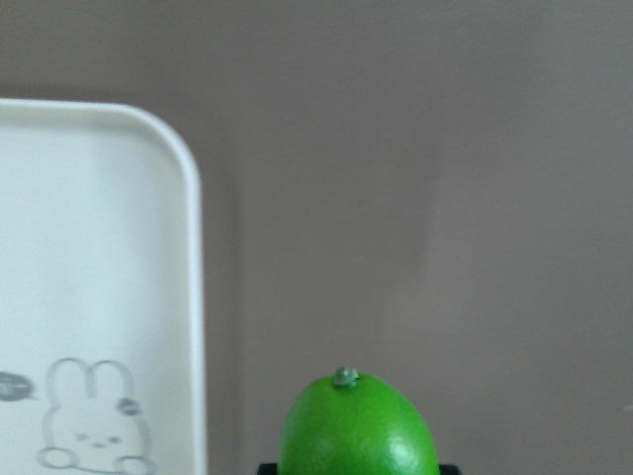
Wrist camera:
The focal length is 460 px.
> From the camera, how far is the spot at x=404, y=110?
Approximately 195 mm.
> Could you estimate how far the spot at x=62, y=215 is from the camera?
Approximately 214 mm.
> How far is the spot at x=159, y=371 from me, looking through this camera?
Approximately 224 mm.
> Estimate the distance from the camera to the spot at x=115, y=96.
Approximately 203 mm.
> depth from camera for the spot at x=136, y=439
Approximately 232 mm.
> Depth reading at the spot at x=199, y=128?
Approximately 203 mm.
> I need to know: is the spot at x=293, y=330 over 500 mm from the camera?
No.
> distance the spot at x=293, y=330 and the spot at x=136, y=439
Approximately 101 mm.
